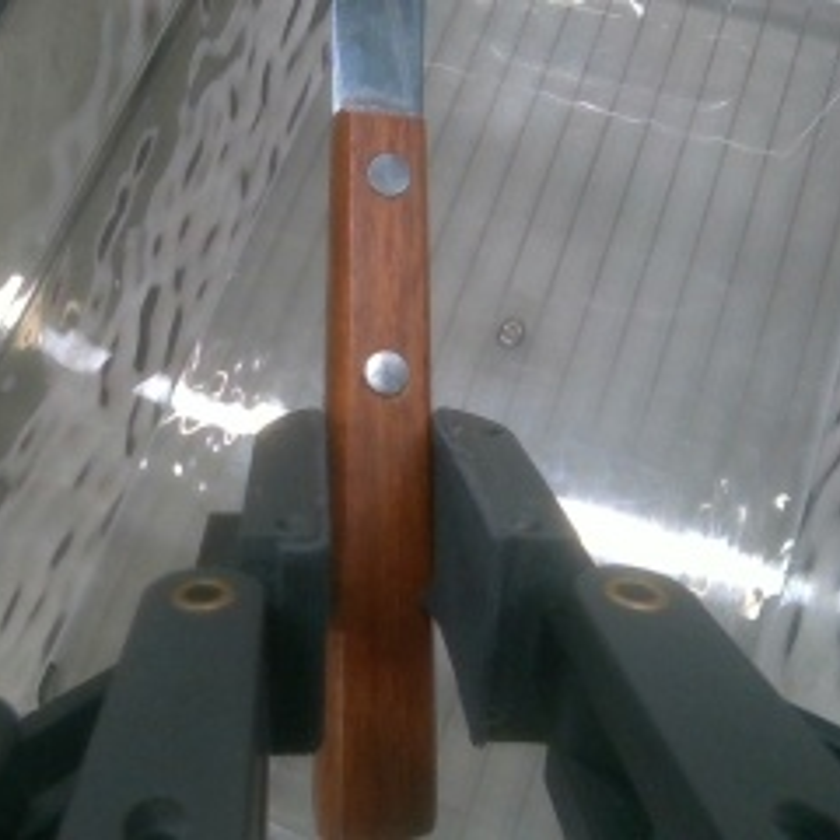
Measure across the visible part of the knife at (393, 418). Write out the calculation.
Actual span: about 1.2 cm
Edges: (330, 418), (428, 418)
Apparent span = 428 - 330 = 98 px
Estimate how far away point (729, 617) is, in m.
0.170
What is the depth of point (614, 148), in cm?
20.4
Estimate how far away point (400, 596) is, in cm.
8.7
